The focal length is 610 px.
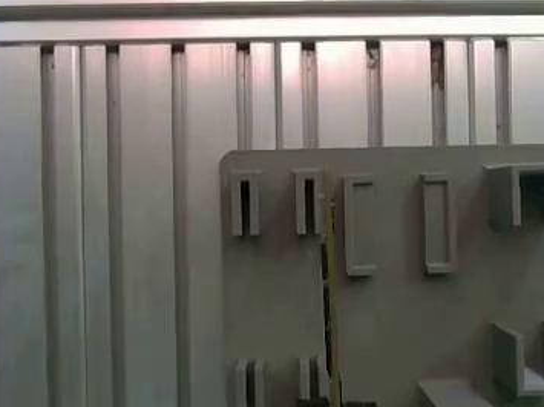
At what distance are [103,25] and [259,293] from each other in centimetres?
18.8

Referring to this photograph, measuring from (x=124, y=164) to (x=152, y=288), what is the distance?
0.077m

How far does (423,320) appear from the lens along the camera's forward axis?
36.1 cm

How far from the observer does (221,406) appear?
37.0cm

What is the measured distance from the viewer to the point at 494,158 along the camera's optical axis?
35.9 cm

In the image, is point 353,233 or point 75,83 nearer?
point 353,233

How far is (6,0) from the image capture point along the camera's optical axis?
0.370 meters

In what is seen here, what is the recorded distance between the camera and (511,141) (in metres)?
0.366

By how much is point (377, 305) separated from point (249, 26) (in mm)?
185

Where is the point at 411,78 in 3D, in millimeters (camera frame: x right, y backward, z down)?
(85, -368, -76)

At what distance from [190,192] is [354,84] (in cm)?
11.9

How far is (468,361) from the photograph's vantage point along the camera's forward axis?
1.182 ft

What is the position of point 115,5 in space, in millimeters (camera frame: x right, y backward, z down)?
(-94, -369, -120)

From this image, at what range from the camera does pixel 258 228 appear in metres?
0.340

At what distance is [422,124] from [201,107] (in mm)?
135

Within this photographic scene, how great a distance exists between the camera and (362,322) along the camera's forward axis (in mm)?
361

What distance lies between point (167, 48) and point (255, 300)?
0.531 ft

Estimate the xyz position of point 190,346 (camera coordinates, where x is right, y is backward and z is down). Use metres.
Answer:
(-0.049, -0.371, 0.087)

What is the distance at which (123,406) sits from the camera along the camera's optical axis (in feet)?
1.236
